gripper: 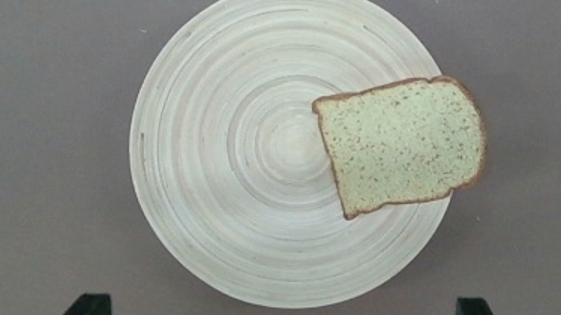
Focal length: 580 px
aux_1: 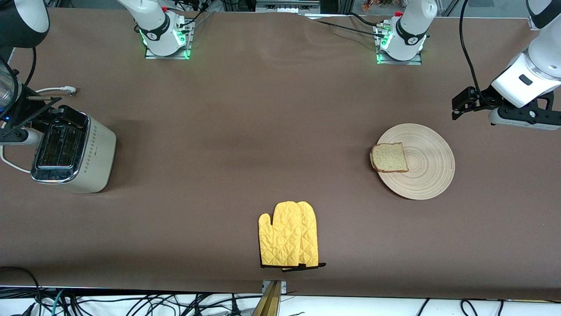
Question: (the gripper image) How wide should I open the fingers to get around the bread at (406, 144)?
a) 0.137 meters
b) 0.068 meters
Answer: a

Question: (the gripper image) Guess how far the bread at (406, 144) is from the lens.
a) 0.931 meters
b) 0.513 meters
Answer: b

